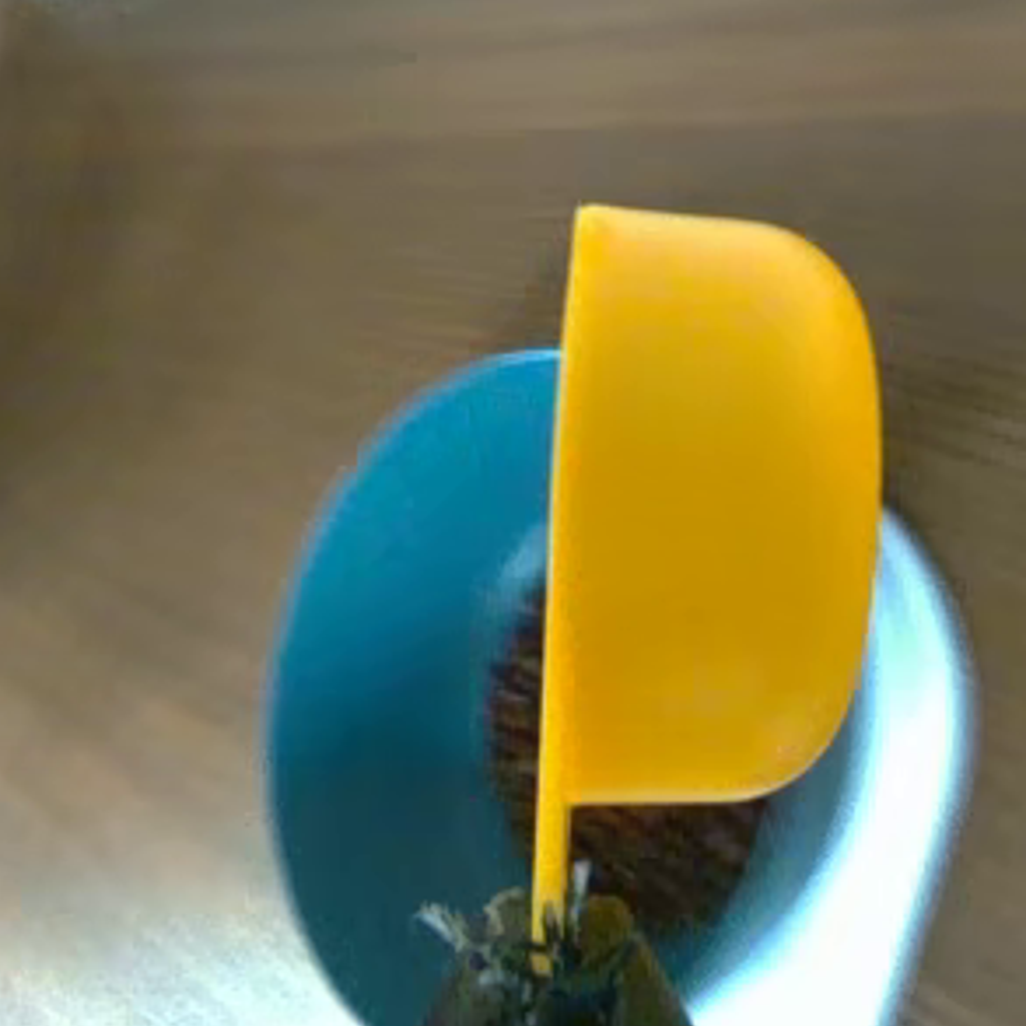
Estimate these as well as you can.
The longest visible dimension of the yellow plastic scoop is 5.8 cm.
